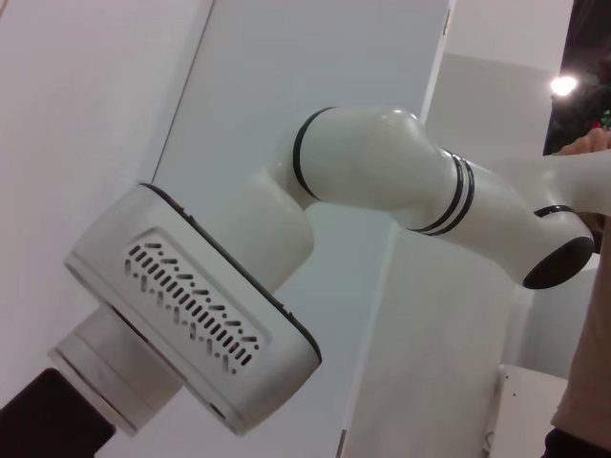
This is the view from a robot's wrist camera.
- Given the surface at (147, 150) and the surface at (413, 296), return the one closer to the camera.
= surface at (147, 150)
- Given the surface at (41, 18) and the surface at (261, 135), return the one closer to the camera.
= surface at (41, 18)
- Given the surface at (438, 425) and the surface at (130, 170), return the one closer to the camera.
= surface at (130, 170)
- How far is the surface at (338, 26) from where the picture was taken, in cm?
= 92.9
- distance the surface at (130, 170) and the surface at (41, 18)
Report lengths in cm.
= 26.9
- Could you work out the distance between the surface at (413, 296) and the surface at (338, 26), in cm?
= 104.6
